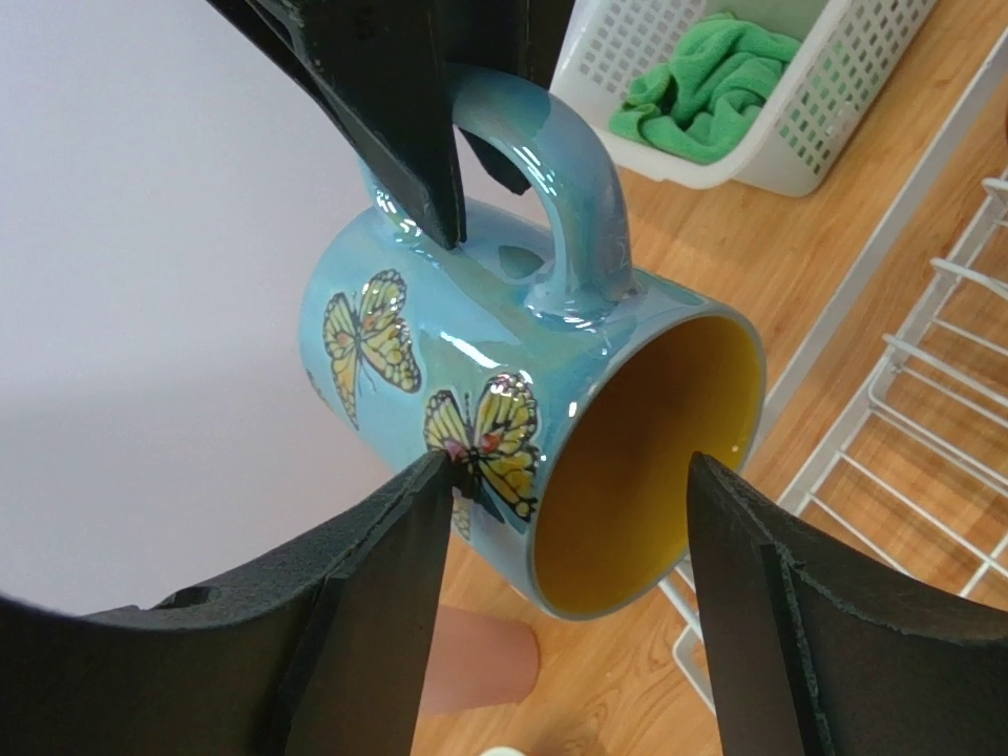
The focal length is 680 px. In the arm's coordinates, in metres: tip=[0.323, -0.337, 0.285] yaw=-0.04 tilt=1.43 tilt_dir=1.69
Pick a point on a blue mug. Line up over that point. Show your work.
Blue mug: at (505, 350)
Where the gripper would land: (570, 471)
Offset right in the picture ≈ 0.003 m
Offset up in the picture ≈ 0.021 m
Picture right, in the arm's axes = (cos(yaw), sin(yaw)) = (cos(-0.04), sin(-0.04)) = (0.999, -0.040)
Picture up, in the arm's axes = (-sin(yaw), cos(yaw)) = (0.040, 0.999)
Move = offset right × picture right + offset up × picture up = 0.003 × (0.999, -0.040) + 0.021 × (0.040, 0.999) = (0.004, 0.021) m
New position = tip + move = (0.323, -0.337) + (0.004, 0.021) = (0.327, -0.316) m
Distance to move = √(0.004² + 0.021²) = 0.021 m
Lined up before the move (within 0.02 m)? 0.021 ≥ 0.02, so no
